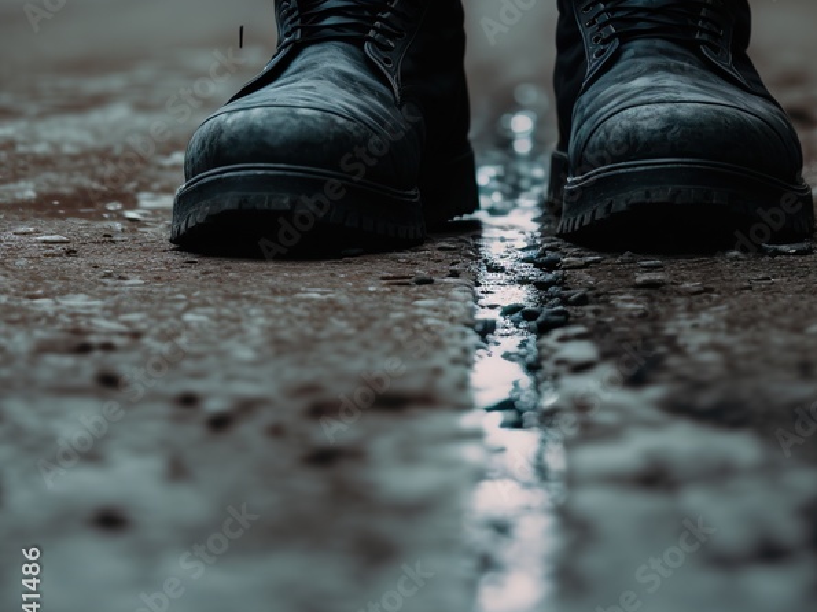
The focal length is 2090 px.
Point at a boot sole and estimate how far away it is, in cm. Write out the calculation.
Position in the image: (312, 213)
Edge pixels: (172, 218), (477, 199)
Apparent size = sqrt((477 - 172)**2 + (218 - 199)**2) = 306 px
Actual size ~ 13.3 cm
Depth = focal length * actual size / apparent size = 2090 * 13.3 / 306 = 90.8 cm
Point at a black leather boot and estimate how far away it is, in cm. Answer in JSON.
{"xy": [345, 78], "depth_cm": 95.7}
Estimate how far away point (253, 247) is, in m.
0.920
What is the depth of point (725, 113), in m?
0.932
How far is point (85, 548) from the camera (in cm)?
65.3
